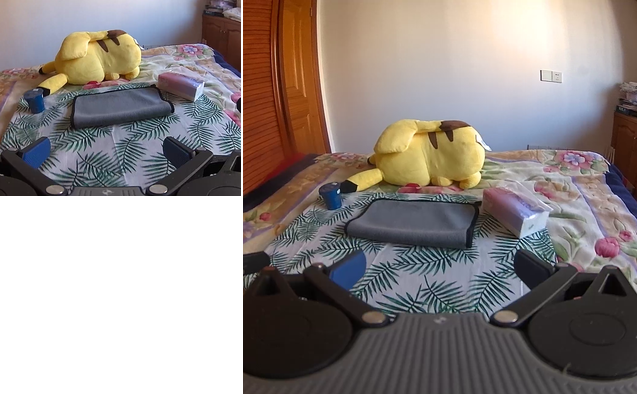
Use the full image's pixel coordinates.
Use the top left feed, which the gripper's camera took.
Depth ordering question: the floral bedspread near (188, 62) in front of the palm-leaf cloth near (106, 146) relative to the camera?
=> no
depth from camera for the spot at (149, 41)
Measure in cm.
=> I'd estimate 176.6 cm.
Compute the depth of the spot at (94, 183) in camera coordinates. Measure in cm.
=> Close to 30.7 cm.
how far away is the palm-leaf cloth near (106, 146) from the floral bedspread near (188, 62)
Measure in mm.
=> It comes to 734 mm.
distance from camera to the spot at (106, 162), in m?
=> Approximately 0.354 m.
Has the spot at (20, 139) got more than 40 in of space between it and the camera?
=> no
